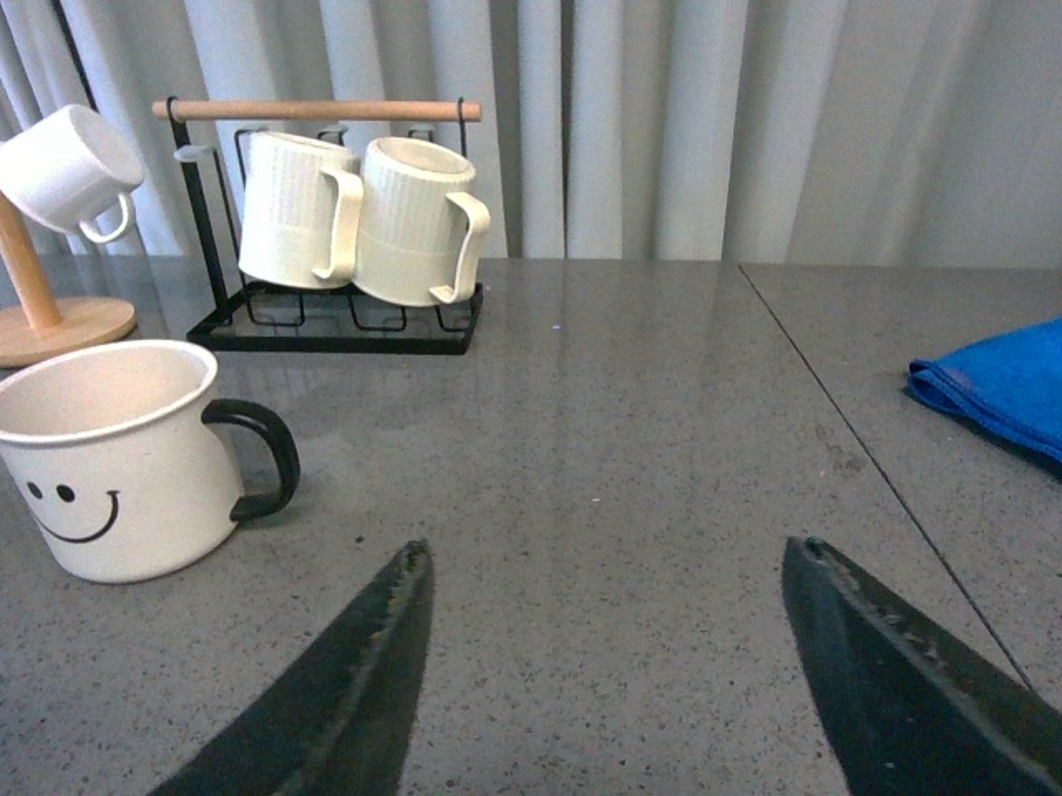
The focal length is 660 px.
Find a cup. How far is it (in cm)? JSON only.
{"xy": [118, 463], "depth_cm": 27.1}
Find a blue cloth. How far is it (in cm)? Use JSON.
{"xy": [996, 388], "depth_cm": 42.9}
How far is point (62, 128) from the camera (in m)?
0.464
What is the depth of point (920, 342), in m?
0.551
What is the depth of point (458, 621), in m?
0.290
